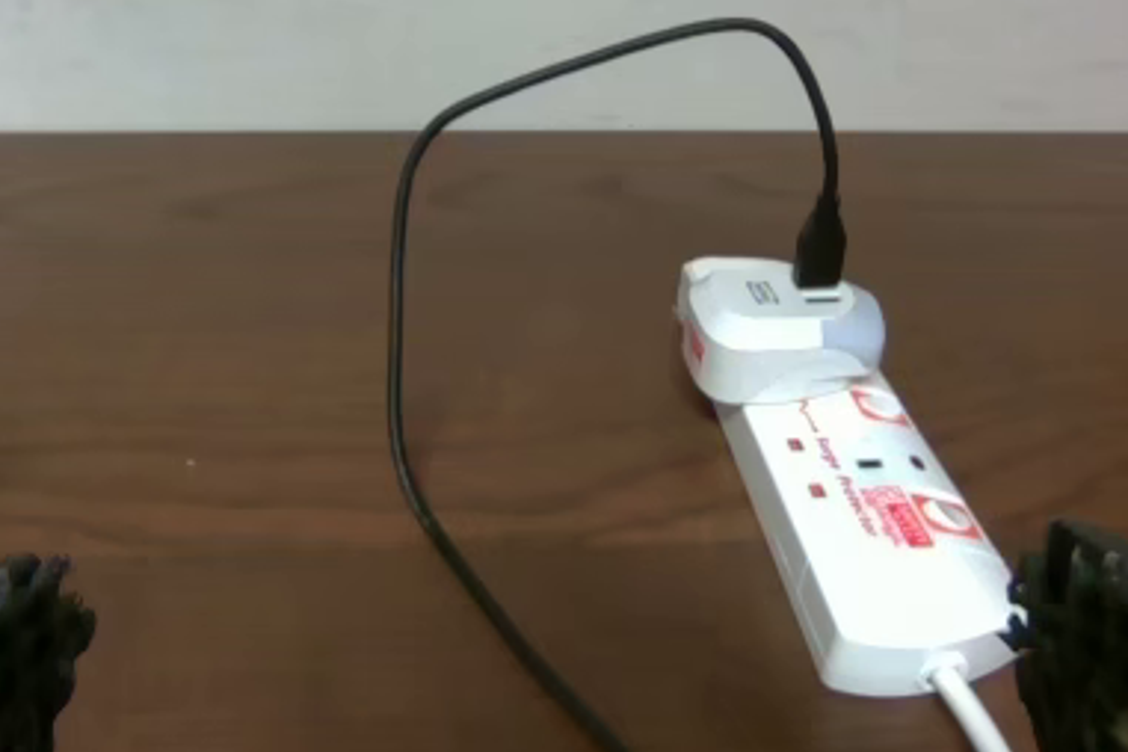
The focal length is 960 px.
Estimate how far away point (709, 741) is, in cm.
25.9
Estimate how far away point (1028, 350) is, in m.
0.42
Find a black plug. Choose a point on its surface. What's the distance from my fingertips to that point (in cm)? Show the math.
Where the fingertips would meet: at (516, 632), depth ≈ 9.5 cm
Black plug: at (818, 241), depth ≈ 34.4 cm
Forward = object depth − fingertip depth = 34.4 − 9.5 = 24.9 cm
Right of the fingertips ≈ 10.8 cm
Down from the fingertips ≈ -4.8 cm
Distance = √(forward² + right² + down²) = √(24.9² + 10.8² + (-4.8)²) = 27.6 cm
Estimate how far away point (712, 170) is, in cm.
57.1
